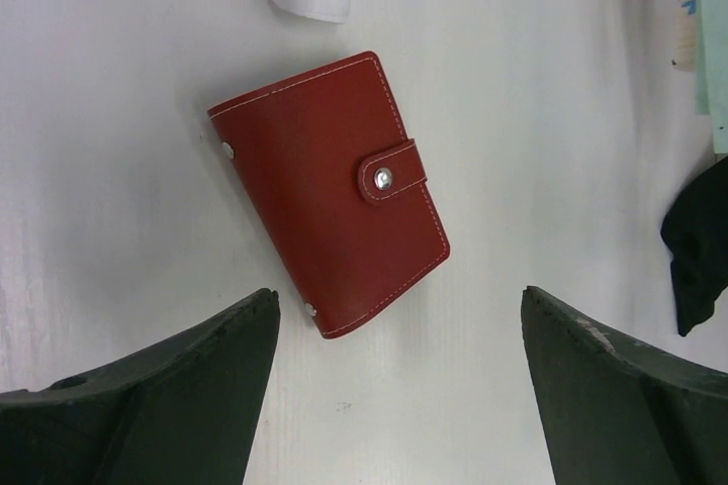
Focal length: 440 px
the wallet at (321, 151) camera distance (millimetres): 176
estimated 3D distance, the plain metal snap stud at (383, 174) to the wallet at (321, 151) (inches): 1.2
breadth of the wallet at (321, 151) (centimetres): 7.7
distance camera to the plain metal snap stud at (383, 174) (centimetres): 19.1
